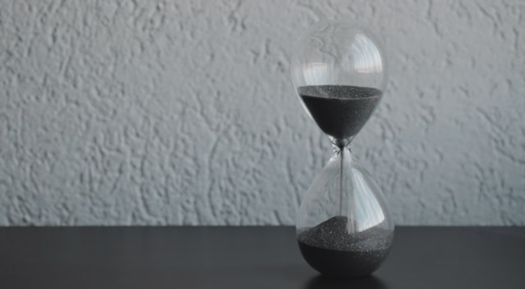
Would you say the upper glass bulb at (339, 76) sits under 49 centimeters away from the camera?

no

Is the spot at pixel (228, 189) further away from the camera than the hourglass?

yes

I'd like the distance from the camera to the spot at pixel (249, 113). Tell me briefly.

Its depth is about 96.0 centimeters.

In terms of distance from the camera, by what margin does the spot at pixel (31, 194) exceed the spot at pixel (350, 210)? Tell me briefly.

Around 24.0 centimeters deeper.

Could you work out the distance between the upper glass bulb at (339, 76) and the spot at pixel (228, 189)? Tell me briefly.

That's roughly 27.1 centimeters.

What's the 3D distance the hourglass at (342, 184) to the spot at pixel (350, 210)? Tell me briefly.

My estimate is 1.7 centimeters.

